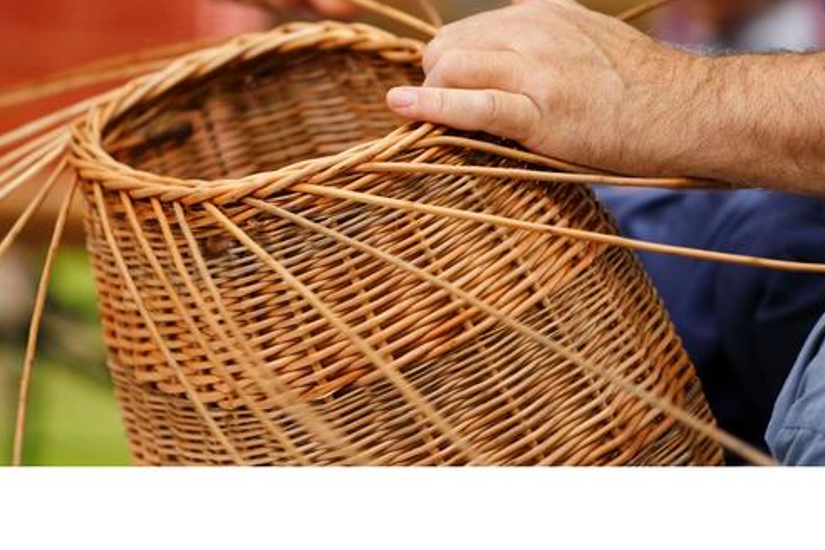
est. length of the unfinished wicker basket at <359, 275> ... 36.0 cm
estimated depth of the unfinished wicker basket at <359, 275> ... 105.5 cm
